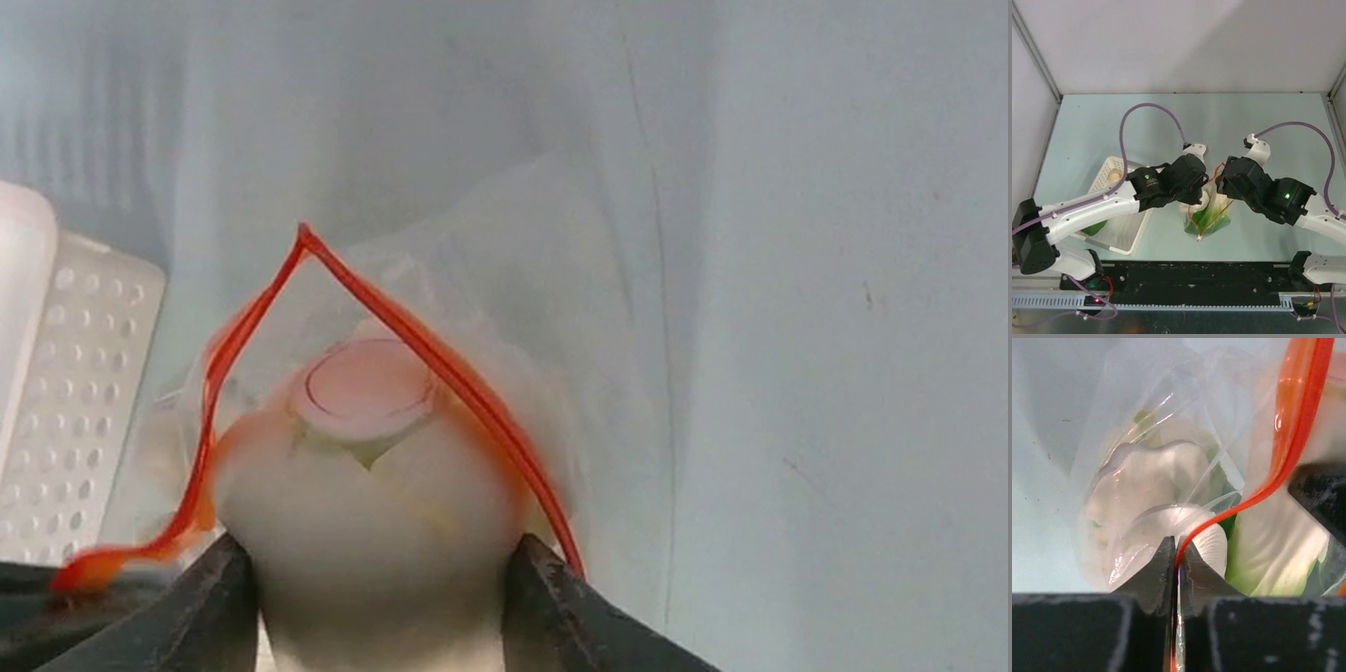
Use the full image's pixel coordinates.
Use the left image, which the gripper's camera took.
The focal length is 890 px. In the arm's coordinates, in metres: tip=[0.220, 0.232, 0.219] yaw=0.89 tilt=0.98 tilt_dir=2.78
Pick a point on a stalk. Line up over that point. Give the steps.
Stalk: at (383, 542)
Where the gripper would land: (385, 554)
Offset right in the picture ≈ 0.008 m
Offset up in the picture ≈ 0.003 m
Picture right, in the arm's axes = (cos(yaw), sin(yaw)) = (cos(0.89), sin(0.89)) = (0.629, 0.777)
Picture up, in the arm's axes = (-sin(yaw), cos(yaw)) = (-0.777, 0.629)
Move = offset right × picture right + offset up × picture up = 0.008 × (0.629, 0.777) + 0.003 × (-0.777, 0.629) = (0.003, 0.008) m
Goal = tip + move = (0.220, 0.232) + (0.003, 0.008) = (0.223, 0.240) m
Length of the move = √(0.003² + 0.008²) = 0.009 m
Lined up already (within 0.02 m)? 0.009 < 0.02, so yes
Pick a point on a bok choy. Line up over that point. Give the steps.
Bok choy: at (363, 481)
Where the gripper would land: (385, 554)
Offset right in the picture ≈ 0.004 m
Offset up in the picture ≈ 0.012 m
Picture right, in the arm's axes = (cos(yaw), sin(yaw)) = (cos(0.89), sin(0.89)) = (0.629, 0.777)
Picture up, in the arm's axes = (-sin(yaw), cos(yaw)) = (-0.777, 0.629)
Move = offset right × picture right + offset up × picture up = 0.004 × (0.629, 0.777) + 0.012 × (-0.777, 0.629) = (-0.007, 0.011) m
Goal = tip + move = (0.220, 0.232) + (-0.007, 0.011) = (0.213, 0.243) m
Length of the move = √((-0.007)² + 0.011²) = 0.013 m
Lined up already (within 0.02 m)? 0.013 < 0.02, so yes
